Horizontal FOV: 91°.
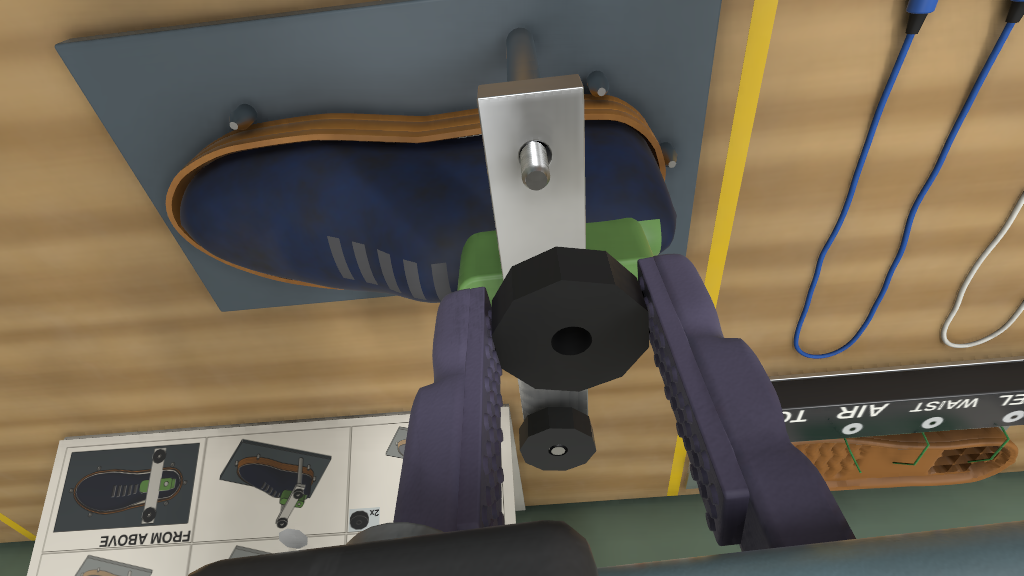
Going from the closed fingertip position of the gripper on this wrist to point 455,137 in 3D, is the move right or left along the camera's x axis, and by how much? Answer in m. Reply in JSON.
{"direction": "left", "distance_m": 0.025}

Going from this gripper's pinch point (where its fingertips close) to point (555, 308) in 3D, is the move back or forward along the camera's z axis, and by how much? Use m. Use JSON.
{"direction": "back", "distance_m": 0.018}

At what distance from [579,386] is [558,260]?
0.03 meters

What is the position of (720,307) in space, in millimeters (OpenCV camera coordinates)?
(160, 15, 388)

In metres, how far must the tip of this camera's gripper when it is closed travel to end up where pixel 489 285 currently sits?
0.08

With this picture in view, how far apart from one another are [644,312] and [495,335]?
0.03 meters

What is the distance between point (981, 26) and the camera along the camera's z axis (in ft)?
0.87

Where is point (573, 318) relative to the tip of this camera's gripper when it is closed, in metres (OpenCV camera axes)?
(0.016, 0.001, -0.016)

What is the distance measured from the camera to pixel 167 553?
0.43 metres

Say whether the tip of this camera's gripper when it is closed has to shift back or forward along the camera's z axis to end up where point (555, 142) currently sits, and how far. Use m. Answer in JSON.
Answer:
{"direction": "forward", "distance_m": 0.031}

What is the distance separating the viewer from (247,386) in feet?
1.43

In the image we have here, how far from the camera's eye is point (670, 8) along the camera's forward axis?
0.804 feet

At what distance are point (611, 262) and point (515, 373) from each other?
0.03 m

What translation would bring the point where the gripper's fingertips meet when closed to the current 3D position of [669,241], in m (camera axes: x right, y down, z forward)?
(0.073, -0.026, 0.105)

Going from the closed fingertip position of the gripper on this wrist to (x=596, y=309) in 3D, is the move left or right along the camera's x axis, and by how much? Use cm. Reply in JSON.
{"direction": "right", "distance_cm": 2.1}

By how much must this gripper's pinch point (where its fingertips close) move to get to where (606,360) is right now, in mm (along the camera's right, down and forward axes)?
(25, 11, -8)

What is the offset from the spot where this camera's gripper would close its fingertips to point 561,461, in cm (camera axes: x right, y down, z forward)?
(2.6, 7.3, 11.0)

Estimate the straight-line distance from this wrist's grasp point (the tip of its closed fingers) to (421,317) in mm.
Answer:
279

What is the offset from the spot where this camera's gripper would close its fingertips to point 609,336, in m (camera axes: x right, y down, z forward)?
(0.024, 0.005, -0.012)

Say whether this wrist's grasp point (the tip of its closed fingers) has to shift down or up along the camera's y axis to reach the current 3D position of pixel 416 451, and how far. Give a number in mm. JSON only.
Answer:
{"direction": "down", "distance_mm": 21}
